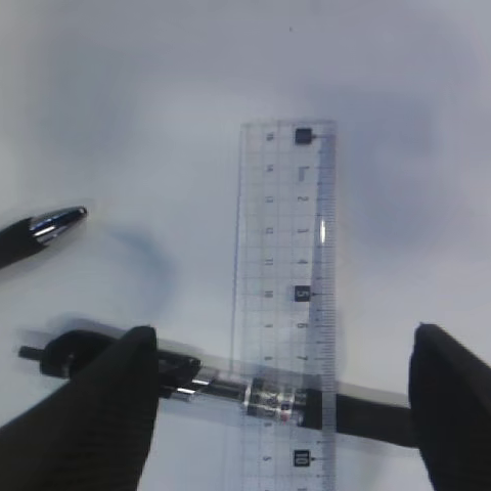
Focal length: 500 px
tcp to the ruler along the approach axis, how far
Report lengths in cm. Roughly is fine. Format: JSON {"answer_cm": 4}
